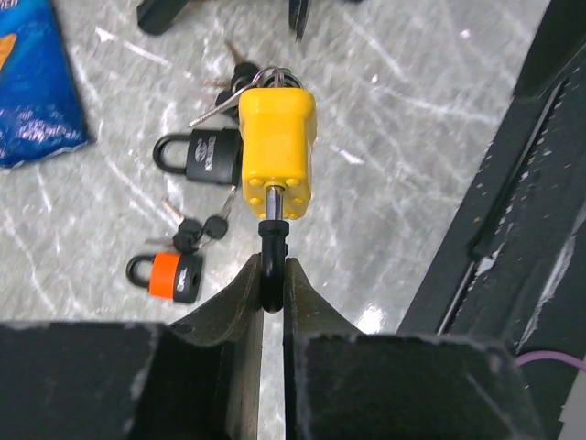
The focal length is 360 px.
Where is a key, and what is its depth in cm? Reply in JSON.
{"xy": [216, 225], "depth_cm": 35.4}
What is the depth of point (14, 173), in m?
0.374
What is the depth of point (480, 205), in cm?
35.5
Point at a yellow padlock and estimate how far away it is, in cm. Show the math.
Pixel: (277, 116)
Edges: (243, 154), (310, 154)
Size in pixels = 310 − 243 = 67 px
Real size ≈ 2.3 cm
Distance = focal length × real size / size in pixels = 360 × 2.3 / 67 = 12.4 cm
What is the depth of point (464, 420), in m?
0.031
